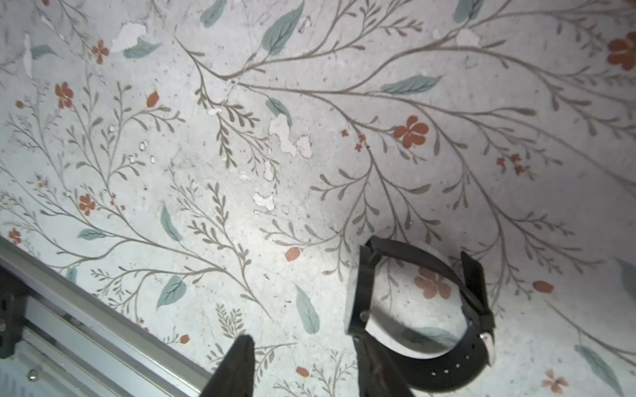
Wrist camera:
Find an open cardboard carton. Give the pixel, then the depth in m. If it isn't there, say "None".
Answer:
None
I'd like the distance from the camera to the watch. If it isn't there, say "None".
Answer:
0.117 m
